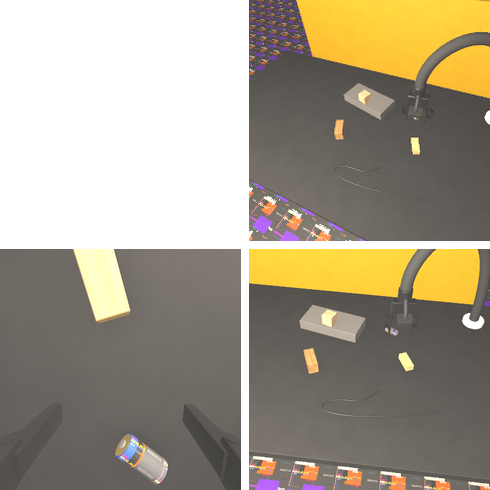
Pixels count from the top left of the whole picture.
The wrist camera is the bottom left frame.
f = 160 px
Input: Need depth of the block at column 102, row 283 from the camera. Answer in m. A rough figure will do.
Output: about 0.12 m
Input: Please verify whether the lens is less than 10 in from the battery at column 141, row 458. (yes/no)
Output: yes
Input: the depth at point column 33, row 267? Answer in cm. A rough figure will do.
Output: about 14 cm
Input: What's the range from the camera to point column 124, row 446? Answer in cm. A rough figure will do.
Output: about 16 cm
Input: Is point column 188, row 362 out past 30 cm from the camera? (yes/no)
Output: no
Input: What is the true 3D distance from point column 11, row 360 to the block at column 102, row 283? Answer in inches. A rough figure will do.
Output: about 5 in
